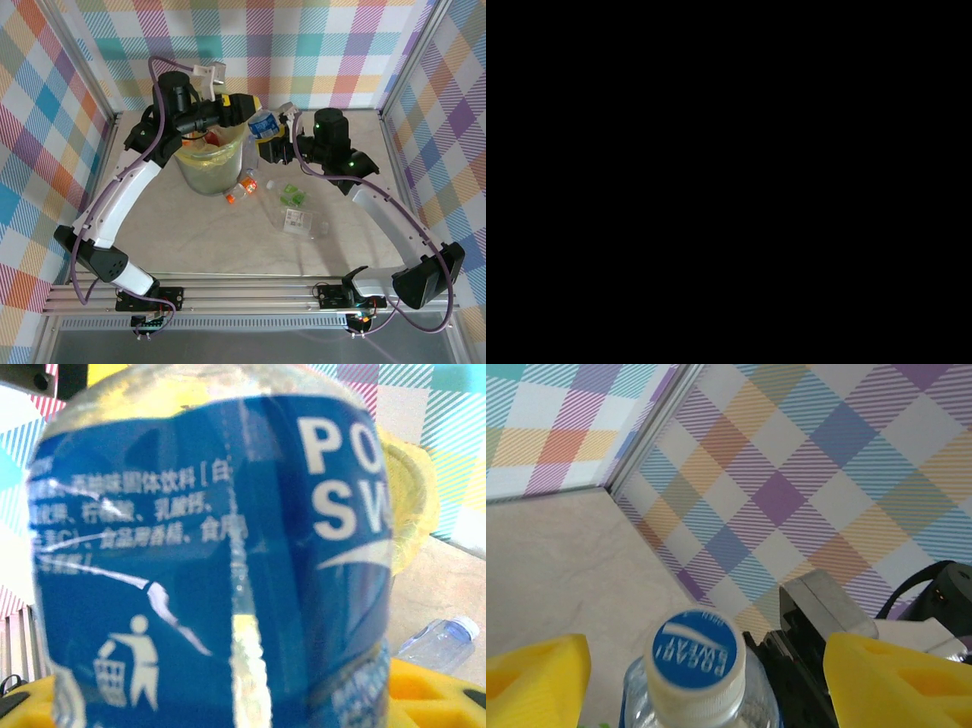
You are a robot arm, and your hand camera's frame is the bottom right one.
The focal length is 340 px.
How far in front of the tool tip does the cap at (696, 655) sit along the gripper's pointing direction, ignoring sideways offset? That'd be 0.5 centimeters.
